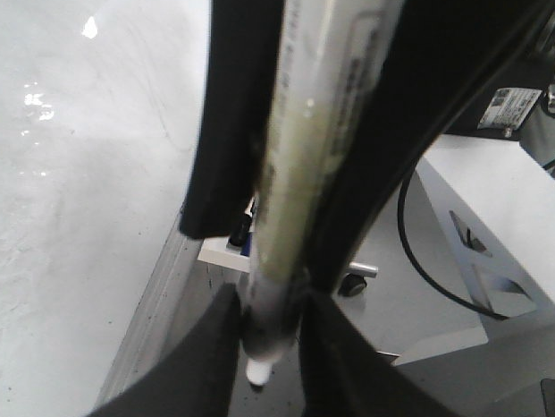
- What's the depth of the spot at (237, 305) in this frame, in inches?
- Around 3.9 inches
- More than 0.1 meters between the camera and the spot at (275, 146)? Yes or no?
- No
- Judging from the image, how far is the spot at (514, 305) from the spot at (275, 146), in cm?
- Around 47.4 centimeters
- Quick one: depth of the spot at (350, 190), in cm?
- Around 8.5 centimeters
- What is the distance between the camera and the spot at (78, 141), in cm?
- Around 21.1 centimeters
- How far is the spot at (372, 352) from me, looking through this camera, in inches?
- Around 3.3 inches
